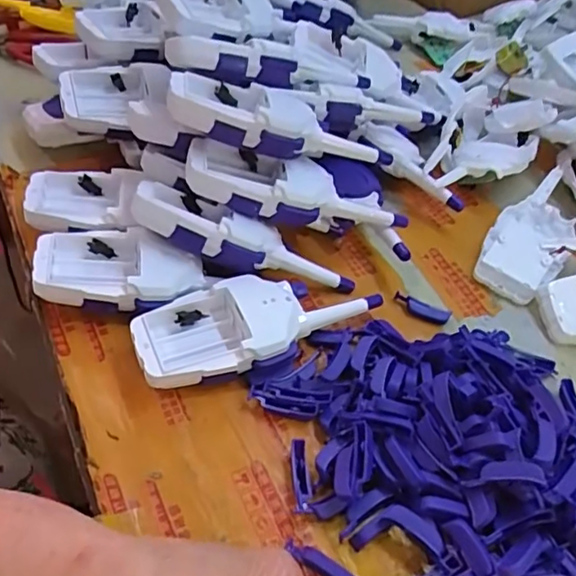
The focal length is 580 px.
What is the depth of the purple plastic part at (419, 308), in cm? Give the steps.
Edge pixels: (394, 298), (449, 319)
True span ~ 4.4 cm
Span in the image = sqrt((449 - 394)**2 + (319 - 298)**2) = 59 px
Depth = focal length * true span / span in the image = 580 * 4.4 / 59 = 43.3 cm
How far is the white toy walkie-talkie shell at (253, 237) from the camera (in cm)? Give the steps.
Edge pixels: (133, 199), (352, 290)
True span ~ 17.1 cm
Span in the image = sqrt((352 - 133)**2 + (290 - 199)**2) = 237 px
Depth = focal length * true span / span in the image = 580 * 17.1 / 237 = 41.8 cm
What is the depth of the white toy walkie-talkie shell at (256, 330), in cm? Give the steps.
Edge pixels: (151, 386), (378, 294)
True span ~ 16.4 cm
Span in the image = sqrt((378 - 151)**2 + (386 - 294)**2) = 245 px
Depth = focal length * true span / span in the image = 580 * 16.4 / 245 = 38.8 cm
